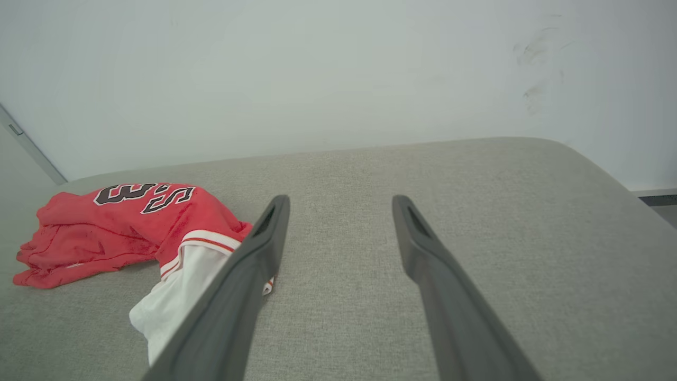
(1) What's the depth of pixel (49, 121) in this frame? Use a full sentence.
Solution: Looking through the camera, pixel (49, 121) is about 69.7 cm away.
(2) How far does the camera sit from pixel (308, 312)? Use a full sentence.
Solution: Pixel (308, 312) is at a depth of 23.0 cm.
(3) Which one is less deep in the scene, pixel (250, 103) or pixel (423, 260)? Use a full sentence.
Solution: Of pixel (250, 103) and pixel (423, 260), the lower depth value goes to pixel (423, 260).
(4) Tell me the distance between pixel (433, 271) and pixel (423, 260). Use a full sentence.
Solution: Going straight from pixel (433, 271) to pixel (423, 260) covers 0.5 cm.
